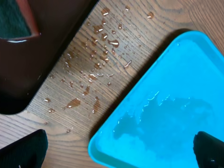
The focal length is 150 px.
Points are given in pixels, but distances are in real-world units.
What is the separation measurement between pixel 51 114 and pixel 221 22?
333mm

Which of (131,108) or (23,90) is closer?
(23,90)

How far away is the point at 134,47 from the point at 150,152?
0.777ft

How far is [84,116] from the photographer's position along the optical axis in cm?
27.0

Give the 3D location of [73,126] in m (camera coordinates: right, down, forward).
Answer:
(-0.067, 0.076, 0.274)

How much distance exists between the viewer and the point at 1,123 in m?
0.246

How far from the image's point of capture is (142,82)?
0.263 meters

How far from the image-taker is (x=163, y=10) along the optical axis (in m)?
0.228

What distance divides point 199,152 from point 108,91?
0.186 m

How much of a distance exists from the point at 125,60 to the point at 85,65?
0.213 ft

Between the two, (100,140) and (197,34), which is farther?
(100,140)

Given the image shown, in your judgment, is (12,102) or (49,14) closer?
(49,14)

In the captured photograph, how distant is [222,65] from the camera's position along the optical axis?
274mm

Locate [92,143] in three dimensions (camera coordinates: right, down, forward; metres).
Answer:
(-0.036, 0.110, 0.283)

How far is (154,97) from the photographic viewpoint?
0.280 metres

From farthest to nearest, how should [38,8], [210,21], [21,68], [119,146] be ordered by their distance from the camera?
[119,146]
[210,21]
[21,68]
[38,8]

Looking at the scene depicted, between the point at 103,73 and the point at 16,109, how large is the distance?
13.1 cm

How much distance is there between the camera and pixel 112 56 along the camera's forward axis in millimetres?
240

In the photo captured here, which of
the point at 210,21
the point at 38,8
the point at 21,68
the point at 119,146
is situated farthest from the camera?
the point at 119,146

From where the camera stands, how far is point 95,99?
0.860 ft

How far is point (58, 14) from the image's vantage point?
202 millimetres

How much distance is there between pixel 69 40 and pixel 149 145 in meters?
0.263

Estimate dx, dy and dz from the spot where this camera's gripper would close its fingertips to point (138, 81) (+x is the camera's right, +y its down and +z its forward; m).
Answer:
(0.040, -0.037, 0.155)

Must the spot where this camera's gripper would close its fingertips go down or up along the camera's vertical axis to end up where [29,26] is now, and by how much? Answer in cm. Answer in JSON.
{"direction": "up", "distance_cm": 10.1}

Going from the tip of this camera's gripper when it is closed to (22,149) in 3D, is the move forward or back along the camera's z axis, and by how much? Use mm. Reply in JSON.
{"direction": "back", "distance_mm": 21}

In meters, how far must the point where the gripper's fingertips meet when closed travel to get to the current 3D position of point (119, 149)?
0.238

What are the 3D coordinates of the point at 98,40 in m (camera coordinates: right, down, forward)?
(-0.020, -0.064, 0.227)
